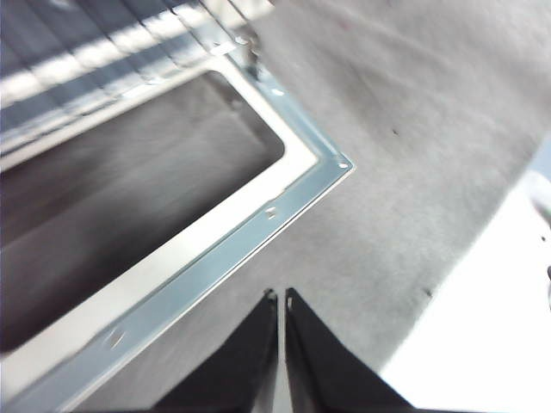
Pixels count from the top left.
<question>Find the distance between pixel (362, 372) and the lowered door at pixel (293, 194).
[A] 46 mm [B] 98 mm [C] 207 mm [D] 438 mm</question>
<answer>C</answer>
<question>Pixel (324, 21) vs the lowered door at pixel (293, 194), which is nearer the lens?
[A] pixel (324, 21) [B] the lowered door at pixel (293, 194)</question>
<answer>B</answer>
<question>Find the distance between pixel (468, 174) and the camera.
[A] 1204 mm [B] 839 mm [C] 407 mm [D] 584 mm</question>
<answer>C</answer>
<question>How do pixel (485, 241) and pixel (107, 40) compare, which is closer to the camera?
[A] pixel (107, 40) [B] pixel (485, 241)</question>
<answer>A</answer>
<question>Along the viewing direction, how far away is pixel (21, 333)?
[A] 443 mm [B] 116 mm [C] 227 mm</question>
<answer>C</answer>
<question>Judge whether pixel (362, 372) lies more than 30 mm away from the camera.
[A] Yes [B] No</question>
<answer>A</answer>
<question>Judge whether pixel (474, 305) lies more than 500 mm away from the camera.
[A] Yes [B] No</question>
<answer>B</answer>
